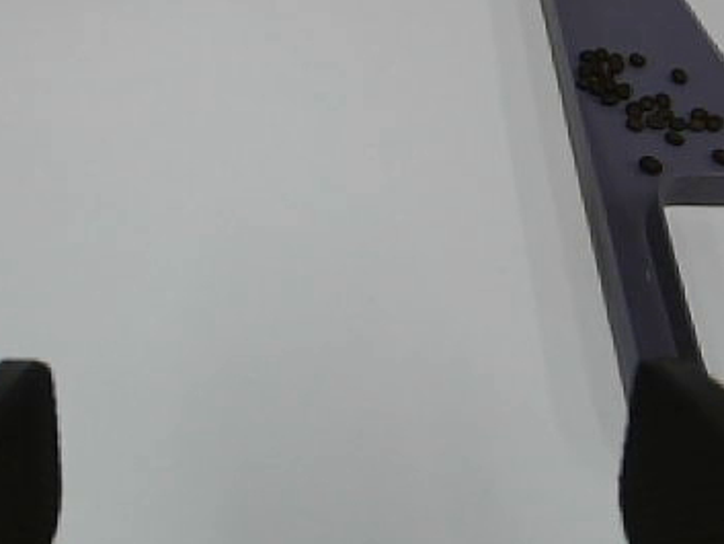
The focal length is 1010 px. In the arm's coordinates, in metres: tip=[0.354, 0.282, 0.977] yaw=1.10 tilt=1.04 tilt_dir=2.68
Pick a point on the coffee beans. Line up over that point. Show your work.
Coffee beans: pixel (649, 107)
Spot straight below the gripper: below the picture
Gap right in the picture ≈ 0.162 m
Gap up in the picture ≈ 0.297 m
Picture right, in the arm's axes = (cos(yaw), sin(yaw)) = (cos(1.10), sin(1.10)) = (0.454, 0.891)
Picture up, in the arm's axes = (-sin(yaw), cos(yaw)) = (-0.891, 0.454)
Move = gap right * picture right + gap up * picture up = 0.162 * (0.454, 0.891) + 0.297 * (-0.891, 0.454) = (-0.191, 0.279) m
New position = tip + move = (0.354, 0.282) + (-0.191, 0.279) = (0.163, 0.561) m
Distance to move = sqrt((-0.191)^2 + 0.279^2) = 0.338 m
Lined up before the move (within 0.02 m)? 0.338 >= 0.02, so no
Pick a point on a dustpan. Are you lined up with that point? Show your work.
Dustpan: pixel (655, 157)
Spot straight below the gripper: below the picture
Gap right in the picture ≈ 0.160 m
Gap up in the picture ≈ 0.264 m
Picture right, in the arm's axes = (cos(yaw), sin(yaw)) = (cos(1.10), sin(1.10)) = (0.454, 0.891)
Picture up, in the arm's axes = (-sin(yaw), cos(yaw)) = (-0.891, 0.454)
Move = gap right * picture right + gap up * picture up = 0.160 * (0.454, 0.891) + 0.264 * (-0.891, 0.454) = (-0.163, 0.262) m
New position = tip + move = (0.354, 0.282) + (-0.163, 0.262) = (0.191, 0.544) m
Distance to move = sqrt((-0.163)^2 + 0.262^2) = 0.309 m
Lined up (within 0.02 m)? 0.309 >= 0.02, so no
